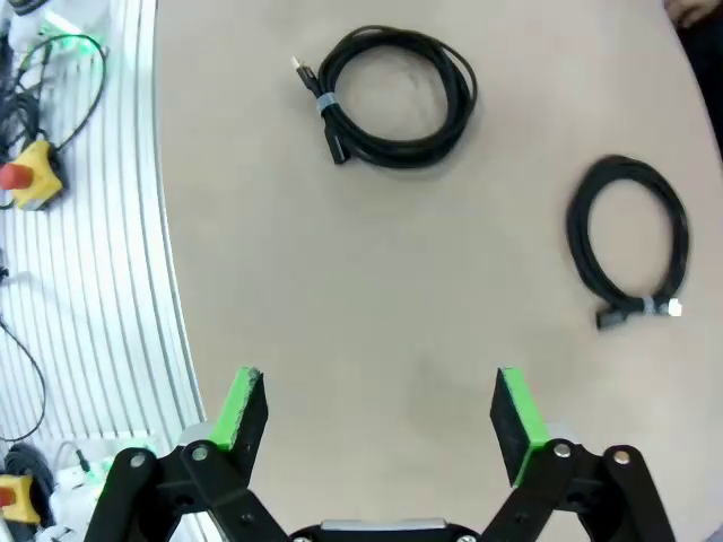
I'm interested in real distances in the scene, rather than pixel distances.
Q1. I'd like to know the distance between the spot at pixel <458, 403> and the spot at pixel <402, 46>.
A1. Approximately 12.5 inches

Q2. Compare the depth of the spot at pixel <105, 227> and the spot at pixel <368, 376>; which is closer to the camera?
A2. The spot at pixel <368, 376>

Q3. is the spot at pixel <578, 457> nearer to camera compared to the spot at pixel <145, 115>
Reply YES or NO.
A3. YES

Q4. The spot at pixel <402, 46> or the spot at pixel <23, 235>, farther from camera?
A4. The spot at pixel <23, 235>

Q5. Determine whether the spot at pixel <458, 403> is positioned at a distance of less than 5 inches from the camera. Reply YES or NO.
A5. NO

Q6. how far is it the spot at pixel <368, 376> to the spot at pixel <23, 235>
A6. Approximately 23.2 inches

